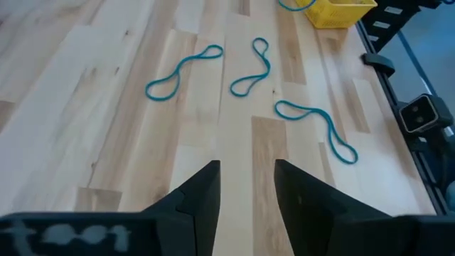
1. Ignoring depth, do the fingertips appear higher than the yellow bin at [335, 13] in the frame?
No.
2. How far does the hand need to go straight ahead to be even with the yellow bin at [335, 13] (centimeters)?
36.6 cm.
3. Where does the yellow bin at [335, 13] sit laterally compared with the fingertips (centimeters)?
18.2 cm right.
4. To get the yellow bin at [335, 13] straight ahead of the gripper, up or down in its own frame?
Up.
